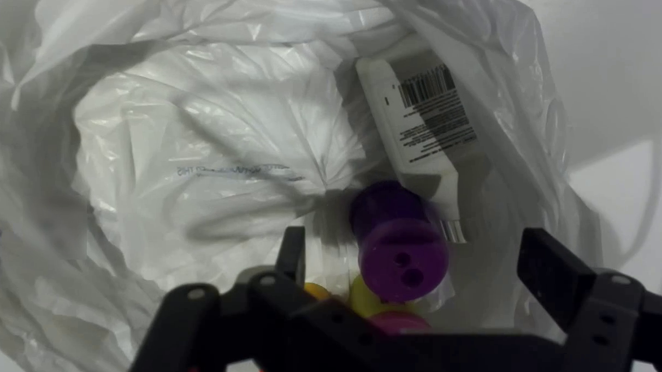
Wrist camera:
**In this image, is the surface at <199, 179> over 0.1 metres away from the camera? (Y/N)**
Y.

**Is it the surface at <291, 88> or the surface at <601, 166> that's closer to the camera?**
The surface at <291, 88>.

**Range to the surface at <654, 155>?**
0.244 metres.

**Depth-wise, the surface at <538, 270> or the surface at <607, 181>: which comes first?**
The surface at <538, 270>.

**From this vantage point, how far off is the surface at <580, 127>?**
0.234 metres.

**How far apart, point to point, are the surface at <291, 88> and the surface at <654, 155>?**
0.225 metres.

